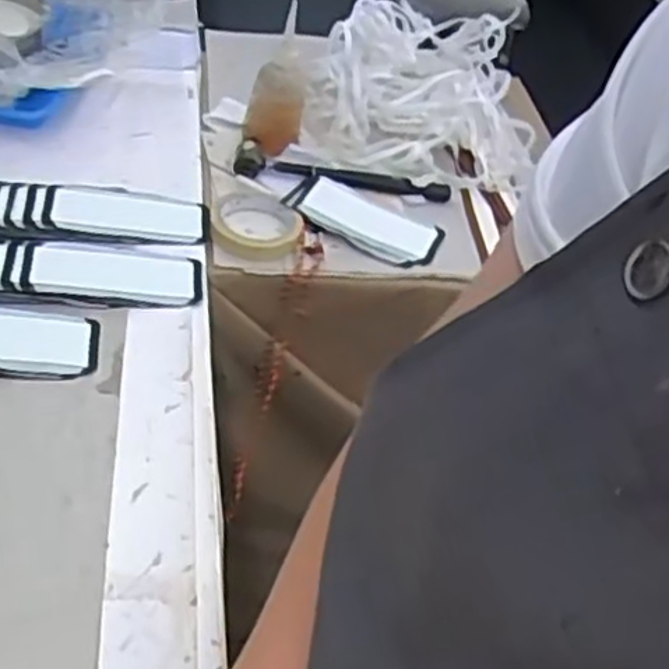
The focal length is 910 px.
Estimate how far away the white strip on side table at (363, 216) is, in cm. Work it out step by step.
Opposite edges: (290, 191), (433, 258)
Physical size ≈ 16.9 cm
Apparent size = √((433 - 290)² + (258 - 191)²) = 158 px
Distance = focal length × physical size / apparent size = 910 × 16.9 / 158 = 97.3 cm
